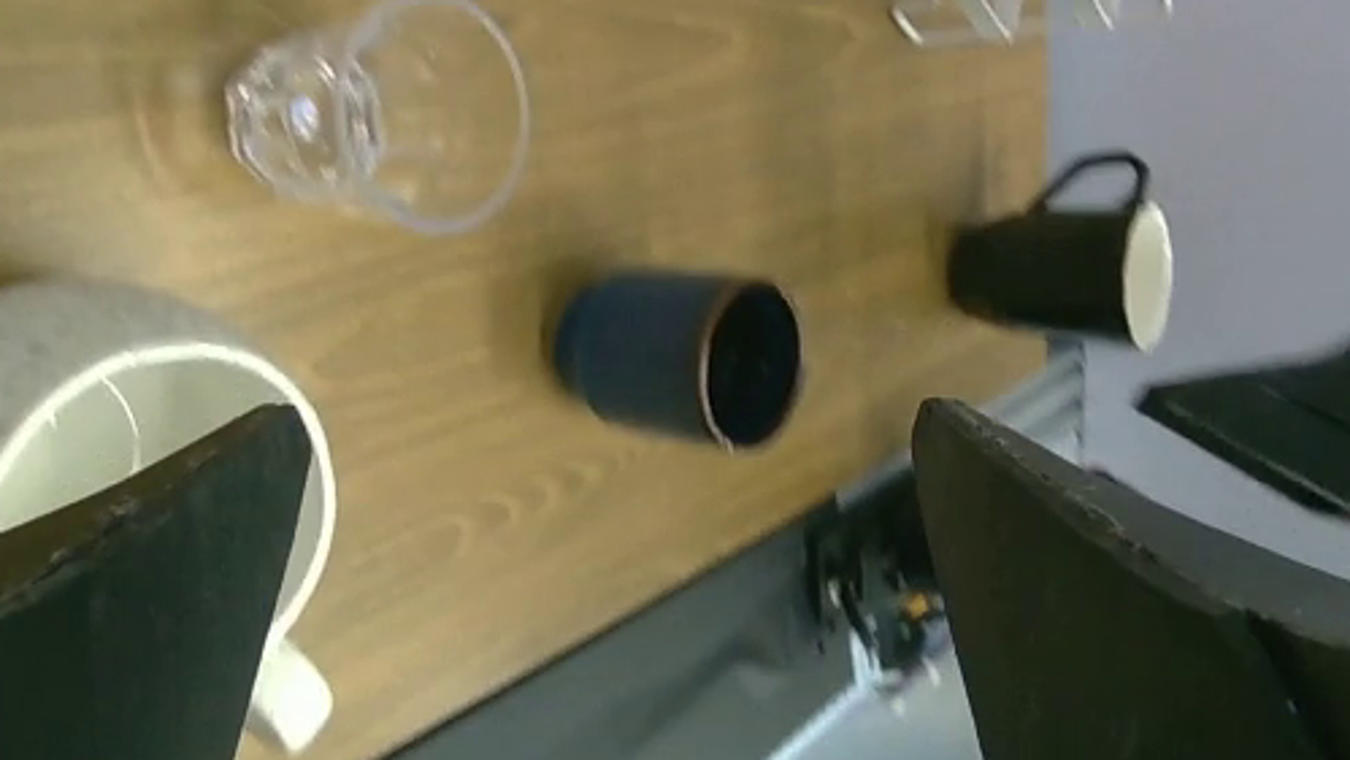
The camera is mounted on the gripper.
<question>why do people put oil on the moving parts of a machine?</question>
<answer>oil cuts down friction so the parts move smoothly and wear out more slowly.</answer>
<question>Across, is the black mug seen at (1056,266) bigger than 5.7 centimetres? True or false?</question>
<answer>True</answer>
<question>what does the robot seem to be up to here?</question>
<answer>reaching for a cup</answer>
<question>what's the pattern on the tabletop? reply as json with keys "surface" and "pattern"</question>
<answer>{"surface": "tabletop", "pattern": "wood grain"}</answer>
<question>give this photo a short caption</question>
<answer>gripper over cups on a wooden table</answer>
